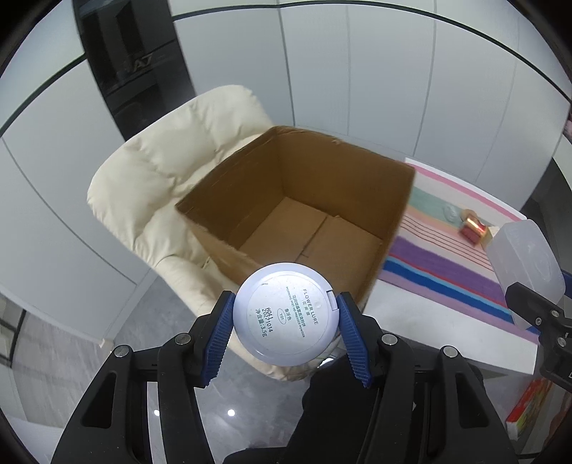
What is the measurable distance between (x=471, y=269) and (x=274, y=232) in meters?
0.492

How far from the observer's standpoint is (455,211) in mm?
462

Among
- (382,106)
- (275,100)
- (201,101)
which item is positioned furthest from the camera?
(275,100)

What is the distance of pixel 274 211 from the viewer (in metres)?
0.565

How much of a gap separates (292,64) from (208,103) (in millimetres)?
1054

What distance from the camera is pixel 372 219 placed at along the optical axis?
0.463 meters

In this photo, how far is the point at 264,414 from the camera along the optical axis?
617 mm

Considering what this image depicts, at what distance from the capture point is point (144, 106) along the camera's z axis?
0.607 metres

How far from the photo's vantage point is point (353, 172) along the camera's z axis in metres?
0.398

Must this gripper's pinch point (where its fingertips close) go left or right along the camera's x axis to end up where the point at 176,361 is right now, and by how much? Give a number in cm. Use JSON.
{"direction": "left", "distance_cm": 3.7}

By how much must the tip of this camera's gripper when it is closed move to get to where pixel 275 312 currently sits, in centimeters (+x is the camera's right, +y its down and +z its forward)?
(-0.5, 0.1, -2.3)

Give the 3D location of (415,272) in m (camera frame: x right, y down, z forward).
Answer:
(0.266, 0.064, 0.390)

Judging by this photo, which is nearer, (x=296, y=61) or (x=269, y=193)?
(x=269, y=193)

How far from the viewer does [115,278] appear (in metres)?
0.754

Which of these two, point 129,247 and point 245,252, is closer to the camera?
point 129,247

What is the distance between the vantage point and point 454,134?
2.851 ft

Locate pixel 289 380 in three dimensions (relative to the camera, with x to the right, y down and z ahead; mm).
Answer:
(7, 213, 288)

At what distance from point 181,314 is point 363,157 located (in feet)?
3.046

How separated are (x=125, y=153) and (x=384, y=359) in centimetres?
53.2

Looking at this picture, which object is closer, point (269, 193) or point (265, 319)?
point (265, 319)

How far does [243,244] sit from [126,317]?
881 mm

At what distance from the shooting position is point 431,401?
48 mm

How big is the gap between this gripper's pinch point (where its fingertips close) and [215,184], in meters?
0.299

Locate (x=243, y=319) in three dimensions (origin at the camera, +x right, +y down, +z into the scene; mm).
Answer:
(-21, 40, 107)

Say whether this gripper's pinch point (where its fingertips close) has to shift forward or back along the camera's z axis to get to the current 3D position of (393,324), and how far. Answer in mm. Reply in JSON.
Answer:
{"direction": "forward", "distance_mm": 214}

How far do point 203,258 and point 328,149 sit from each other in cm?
36.8

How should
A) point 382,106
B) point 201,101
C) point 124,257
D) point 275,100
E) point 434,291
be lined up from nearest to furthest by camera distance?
point 434,291 < point 201,101 < point 124,257 < point 382,106 < point 275,100
